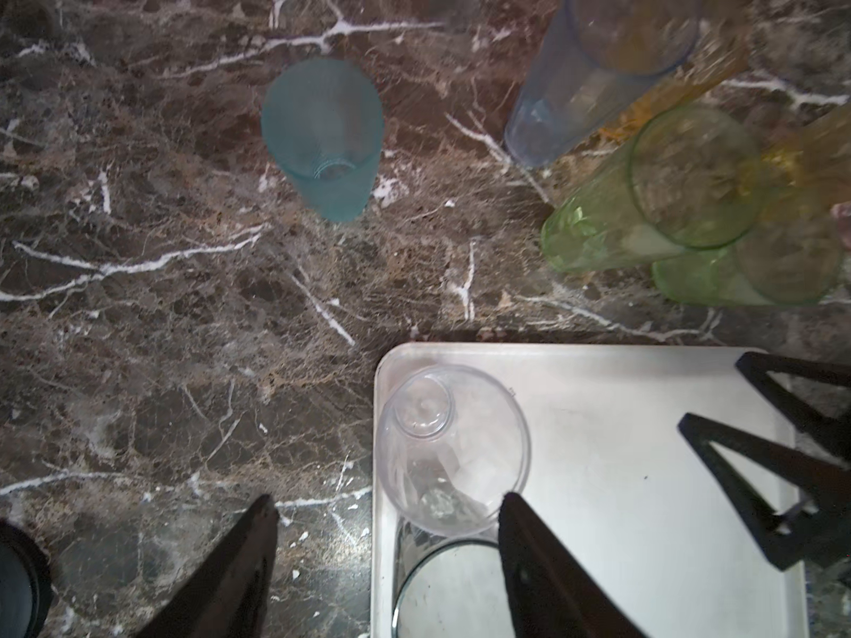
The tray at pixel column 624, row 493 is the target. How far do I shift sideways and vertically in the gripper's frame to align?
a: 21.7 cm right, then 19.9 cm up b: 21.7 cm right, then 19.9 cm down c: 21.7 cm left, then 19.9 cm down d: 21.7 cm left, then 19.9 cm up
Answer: b
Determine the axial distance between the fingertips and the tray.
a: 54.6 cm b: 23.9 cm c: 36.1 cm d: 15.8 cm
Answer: d
